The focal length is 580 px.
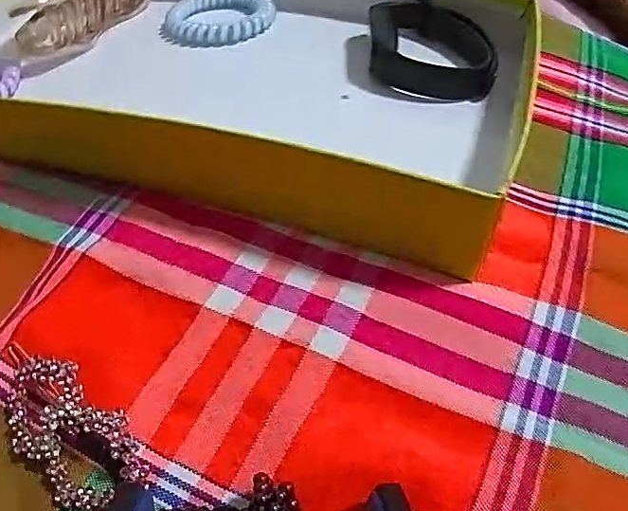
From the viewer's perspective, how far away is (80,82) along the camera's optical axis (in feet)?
0.767

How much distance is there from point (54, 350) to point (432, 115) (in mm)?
154

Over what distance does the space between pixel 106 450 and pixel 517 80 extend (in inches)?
7.60

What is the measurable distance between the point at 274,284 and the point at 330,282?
0.050 feet

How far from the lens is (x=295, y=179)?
158mm

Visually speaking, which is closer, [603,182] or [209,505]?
[209,505]

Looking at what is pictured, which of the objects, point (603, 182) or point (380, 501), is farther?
point (603, 182)

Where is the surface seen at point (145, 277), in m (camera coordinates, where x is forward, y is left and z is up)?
(0.162, 0.048, -0.006)

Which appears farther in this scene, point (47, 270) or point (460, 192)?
point (47, 270)

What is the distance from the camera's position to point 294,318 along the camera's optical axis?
0.153m

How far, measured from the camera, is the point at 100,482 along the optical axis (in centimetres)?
12.1

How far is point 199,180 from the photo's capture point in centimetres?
17.2

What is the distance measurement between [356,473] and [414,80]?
150 millimetres

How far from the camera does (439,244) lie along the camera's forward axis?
0.155 m

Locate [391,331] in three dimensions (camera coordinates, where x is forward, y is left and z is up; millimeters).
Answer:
(151, -20, -19)

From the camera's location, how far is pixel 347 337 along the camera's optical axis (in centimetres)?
14.9

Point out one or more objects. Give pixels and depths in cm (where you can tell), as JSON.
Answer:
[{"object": "yellow tray", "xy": [184, 150], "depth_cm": 16.5}, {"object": "sparkly chain", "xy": [65, 429]}]

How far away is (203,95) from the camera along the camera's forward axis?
0.222 m
